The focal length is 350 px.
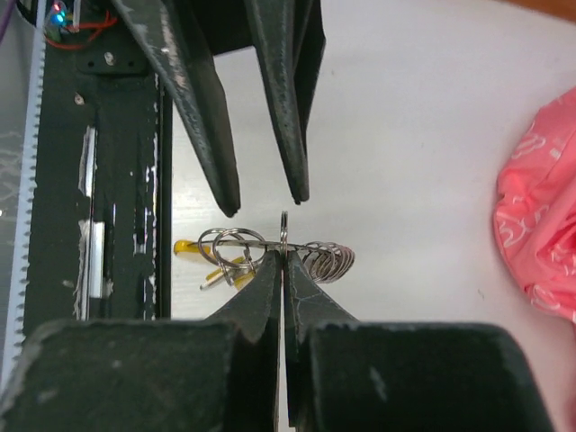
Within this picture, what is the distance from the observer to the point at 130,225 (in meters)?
0.335

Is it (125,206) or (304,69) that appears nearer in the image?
(304,69)

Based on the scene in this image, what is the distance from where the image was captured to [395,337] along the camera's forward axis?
34 mm

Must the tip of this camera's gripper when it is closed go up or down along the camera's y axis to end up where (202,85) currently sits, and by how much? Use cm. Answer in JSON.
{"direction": "up", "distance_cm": 5.6}

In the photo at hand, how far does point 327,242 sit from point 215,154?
25.5 cm

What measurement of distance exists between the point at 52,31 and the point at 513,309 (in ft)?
1.806

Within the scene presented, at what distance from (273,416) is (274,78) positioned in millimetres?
86

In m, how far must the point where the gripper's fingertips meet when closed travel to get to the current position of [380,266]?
0.224

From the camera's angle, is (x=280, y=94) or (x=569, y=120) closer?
(x=280, y=94)

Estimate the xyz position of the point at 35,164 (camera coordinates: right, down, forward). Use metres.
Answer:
(-0.244, -0.051, 0.337)

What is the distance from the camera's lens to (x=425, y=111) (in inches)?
15.46

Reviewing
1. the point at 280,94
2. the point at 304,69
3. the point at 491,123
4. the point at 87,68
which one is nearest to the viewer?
the point at 280,94

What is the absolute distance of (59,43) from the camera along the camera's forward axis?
36.1 centimetres

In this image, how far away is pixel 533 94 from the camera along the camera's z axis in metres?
0.411

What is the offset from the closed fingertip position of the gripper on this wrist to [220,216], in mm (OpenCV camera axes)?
(-64, -18, 197)

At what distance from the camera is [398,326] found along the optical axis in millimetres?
35

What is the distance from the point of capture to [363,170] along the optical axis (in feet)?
1.214

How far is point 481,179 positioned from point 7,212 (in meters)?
0.479

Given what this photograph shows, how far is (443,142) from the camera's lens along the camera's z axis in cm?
38.6

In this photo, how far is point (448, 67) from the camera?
0.408m

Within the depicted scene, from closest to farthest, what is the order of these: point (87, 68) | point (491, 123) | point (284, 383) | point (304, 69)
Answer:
point (284, 383)
point (304, 69)
point (87, 68)
point (491, 123)

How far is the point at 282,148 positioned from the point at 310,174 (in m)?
0.261

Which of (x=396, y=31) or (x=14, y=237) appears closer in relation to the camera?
(x=14, y=237)

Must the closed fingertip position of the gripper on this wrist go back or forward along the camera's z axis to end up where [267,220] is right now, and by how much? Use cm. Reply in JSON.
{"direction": "forward", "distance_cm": 20.0}

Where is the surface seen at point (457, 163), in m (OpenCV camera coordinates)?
(0.186, -0.059, 0.382)

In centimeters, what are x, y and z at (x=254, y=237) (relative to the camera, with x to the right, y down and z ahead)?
(-3.3, 1.9, 34.3)

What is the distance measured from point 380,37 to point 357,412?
1.486 feet
